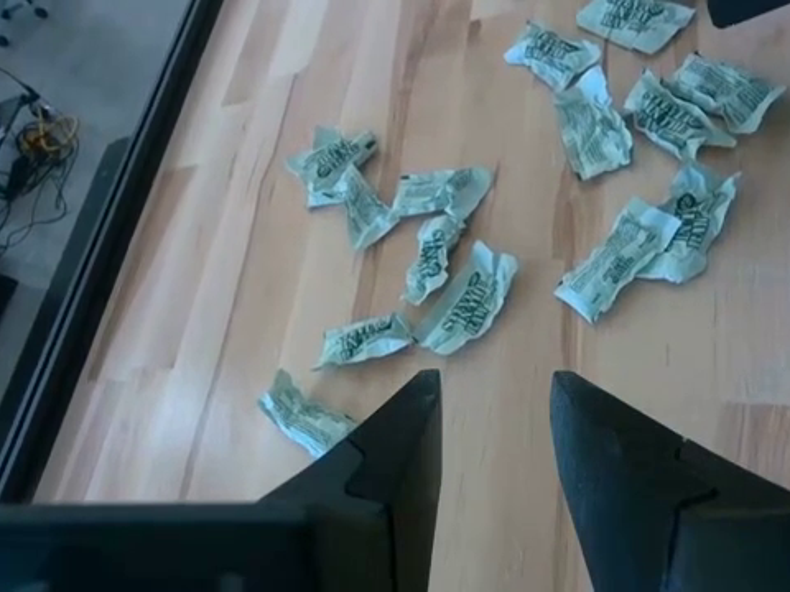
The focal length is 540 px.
To find the green-white paper packet at (461, 318) in the image after spotting the pale green packet at (701, 194), should I look left or right?
A) right B) left
=> B
If the gripper was sweeping leftward in the camera view to line up with the pale green packet at (701, 194) and stopped now, which describes its error, stopped short or overshot?
A) stopped short B) overshot
=> B
Which of the green-white paper packet at (461, 318) or the pale green packet at (701, 194) would a wiper moving downward from the image's top border reach sooner?
A) the pale green packet B) the green-white paper packet
=> A
